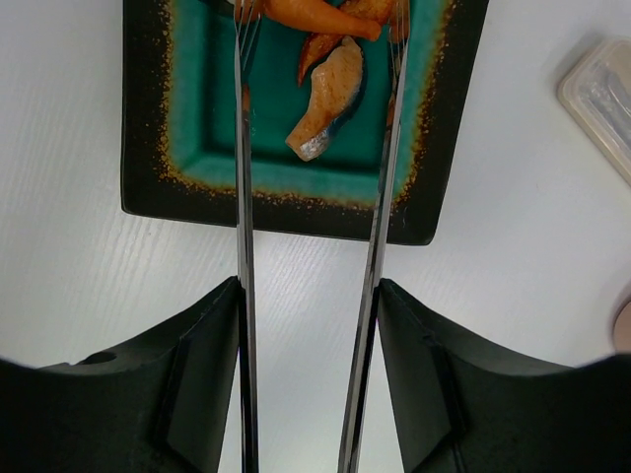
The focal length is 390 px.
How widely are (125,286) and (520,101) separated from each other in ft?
1.022

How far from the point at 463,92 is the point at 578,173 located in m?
0.128

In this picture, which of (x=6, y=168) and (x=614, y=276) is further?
(x=614, y=276)

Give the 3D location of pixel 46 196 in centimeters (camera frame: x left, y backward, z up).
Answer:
(17.7, -24.9, 2.8)

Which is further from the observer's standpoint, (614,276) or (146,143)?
(614,276)

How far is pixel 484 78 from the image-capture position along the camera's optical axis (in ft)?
0.874

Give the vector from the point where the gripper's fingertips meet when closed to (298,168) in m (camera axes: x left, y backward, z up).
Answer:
(0.010, -0.105, 0.067)

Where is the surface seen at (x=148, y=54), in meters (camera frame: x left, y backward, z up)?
(0.097, -0.218, 0.106)

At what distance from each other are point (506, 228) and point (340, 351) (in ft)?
0.533

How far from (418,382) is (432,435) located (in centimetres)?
1.3

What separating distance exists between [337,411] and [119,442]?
290mm

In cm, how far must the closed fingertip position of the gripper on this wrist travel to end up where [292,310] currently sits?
14.8

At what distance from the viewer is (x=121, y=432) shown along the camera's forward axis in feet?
0.191

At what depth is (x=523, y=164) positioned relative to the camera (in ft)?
0.940

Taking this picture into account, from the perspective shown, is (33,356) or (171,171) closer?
(171,171)

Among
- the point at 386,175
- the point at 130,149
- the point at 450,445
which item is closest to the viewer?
the point at 450,445

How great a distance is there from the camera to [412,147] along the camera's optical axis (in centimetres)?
25.6

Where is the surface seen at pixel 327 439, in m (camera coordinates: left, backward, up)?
(-0.009, -0.328, -0.171)

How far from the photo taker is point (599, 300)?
328 millimetres

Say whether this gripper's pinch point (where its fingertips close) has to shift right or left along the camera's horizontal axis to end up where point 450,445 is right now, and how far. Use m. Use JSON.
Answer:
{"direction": "right", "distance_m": 0.027}

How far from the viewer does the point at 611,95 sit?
10.58 inches

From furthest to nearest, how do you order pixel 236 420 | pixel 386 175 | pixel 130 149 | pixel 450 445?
pixel 236 420
pixel 386 175
pixel 130 149
pixel 450 445

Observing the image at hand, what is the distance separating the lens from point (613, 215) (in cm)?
30.8

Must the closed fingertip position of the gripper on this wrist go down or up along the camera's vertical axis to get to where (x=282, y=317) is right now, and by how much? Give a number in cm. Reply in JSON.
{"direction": "down", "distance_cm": 4.0}

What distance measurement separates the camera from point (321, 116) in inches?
9.47

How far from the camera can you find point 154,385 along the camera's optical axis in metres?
0.066
